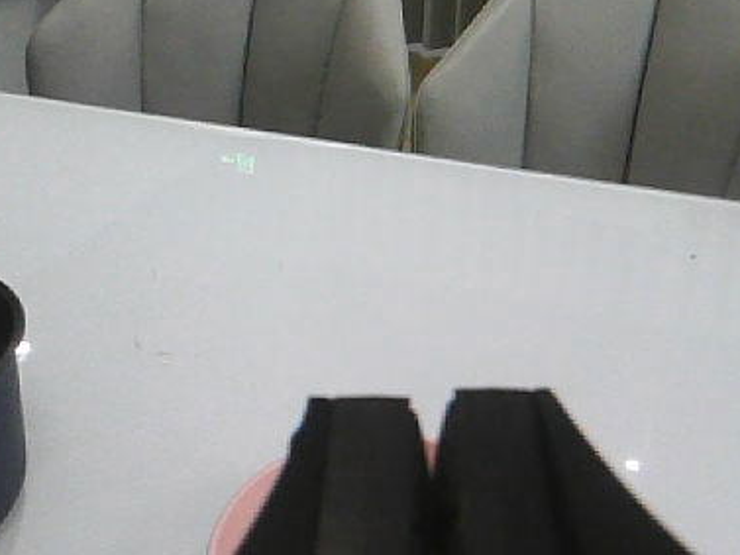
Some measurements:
- Which sits further from the lens, the spot at pixel <409, 495> or the spot at pixel <428, 324>?
- The spot at pixel <428, 324>
- depth from camera for the spot at pixel <214, 110>
Answer in inches.
- 50.0 inches
- Compute the depth difference, the spot at pixel <85, 132> minus the spot at pixel <248, 385>. Answer in inches.
- 14.4 inches
- Measure how far the spot at pixel <428, 324> and the spot at pixel <409, 495> are from each other. Answer in inches.
- 21.1 inches
